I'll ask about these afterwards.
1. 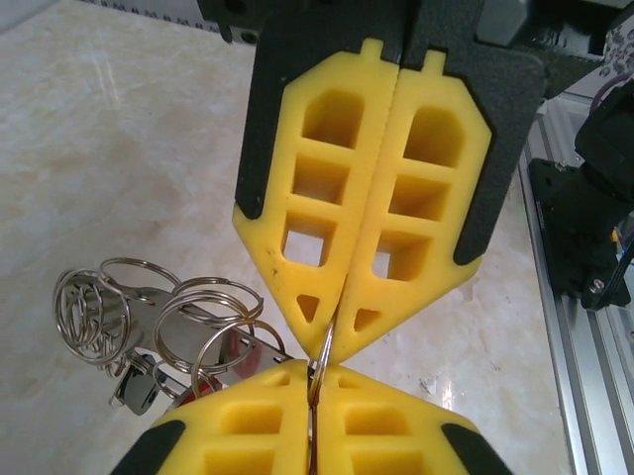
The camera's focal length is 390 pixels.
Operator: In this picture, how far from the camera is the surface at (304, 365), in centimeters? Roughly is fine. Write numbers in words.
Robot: Nine centimetres.
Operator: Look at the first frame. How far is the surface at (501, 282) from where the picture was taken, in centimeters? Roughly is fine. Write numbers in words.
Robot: Thirty-six centimetres.
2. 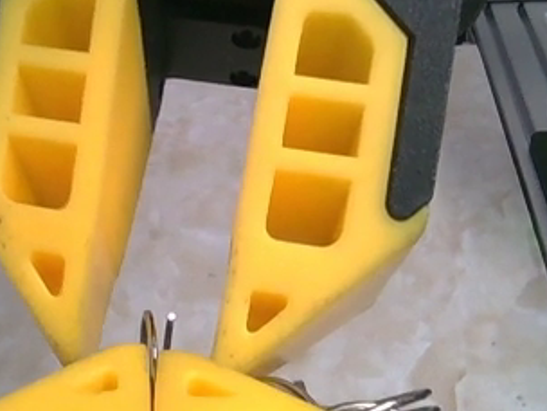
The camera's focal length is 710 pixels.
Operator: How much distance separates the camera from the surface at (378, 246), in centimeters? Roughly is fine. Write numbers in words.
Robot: Ten centimetres.
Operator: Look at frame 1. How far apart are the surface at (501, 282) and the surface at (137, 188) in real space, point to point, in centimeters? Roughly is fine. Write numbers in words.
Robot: Thirty-six centimetres.
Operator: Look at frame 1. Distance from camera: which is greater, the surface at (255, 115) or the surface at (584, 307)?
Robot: The surface at (584, 307).
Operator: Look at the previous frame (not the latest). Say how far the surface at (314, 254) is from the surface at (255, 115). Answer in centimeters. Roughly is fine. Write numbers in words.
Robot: Twenty-nine centimetres.
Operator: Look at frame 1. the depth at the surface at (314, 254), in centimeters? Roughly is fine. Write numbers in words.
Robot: Thirty-six centimetres.
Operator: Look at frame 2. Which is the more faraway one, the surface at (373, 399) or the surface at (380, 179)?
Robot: The surface at (373, 399).
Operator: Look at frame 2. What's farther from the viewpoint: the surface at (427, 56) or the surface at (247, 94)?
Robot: The surface at (247, 94).
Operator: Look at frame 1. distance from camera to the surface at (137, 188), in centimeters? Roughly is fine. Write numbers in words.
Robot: Thirty-eight centimetres.
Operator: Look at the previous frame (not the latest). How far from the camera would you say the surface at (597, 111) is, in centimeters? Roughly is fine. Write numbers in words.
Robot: Thirty-four centimetres.
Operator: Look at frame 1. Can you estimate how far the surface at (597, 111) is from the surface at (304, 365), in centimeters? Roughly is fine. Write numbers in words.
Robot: Thirty-eight centimetres.
